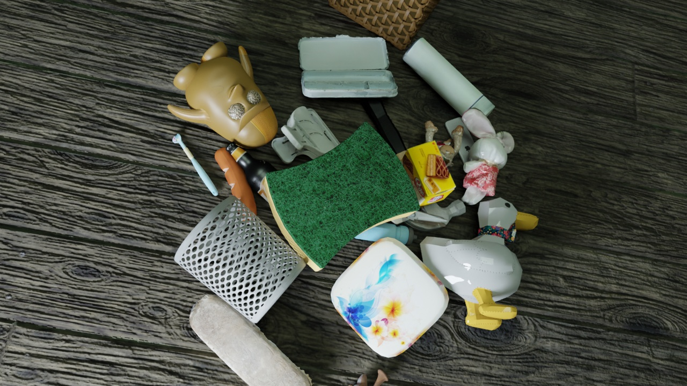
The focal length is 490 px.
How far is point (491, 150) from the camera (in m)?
1.001
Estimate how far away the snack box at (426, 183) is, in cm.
98.4
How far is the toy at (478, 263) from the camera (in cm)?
96.8
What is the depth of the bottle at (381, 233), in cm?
100.0
